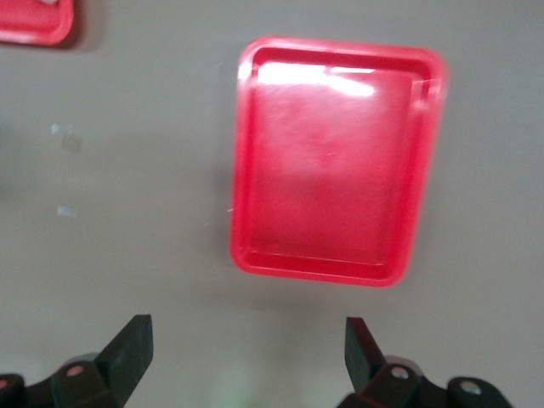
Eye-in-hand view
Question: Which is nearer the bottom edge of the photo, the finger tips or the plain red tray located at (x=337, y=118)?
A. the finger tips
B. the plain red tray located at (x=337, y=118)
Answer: A

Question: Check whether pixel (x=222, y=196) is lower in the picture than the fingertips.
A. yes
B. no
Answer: B

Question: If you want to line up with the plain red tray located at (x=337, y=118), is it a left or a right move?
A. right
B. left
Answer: A

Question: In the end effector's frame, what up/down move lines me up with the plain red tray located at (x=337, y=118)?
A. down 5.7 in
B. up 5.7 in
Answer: B

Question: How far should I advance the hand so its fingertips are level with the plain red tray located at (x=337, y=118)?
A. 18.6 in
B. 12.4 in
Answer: B

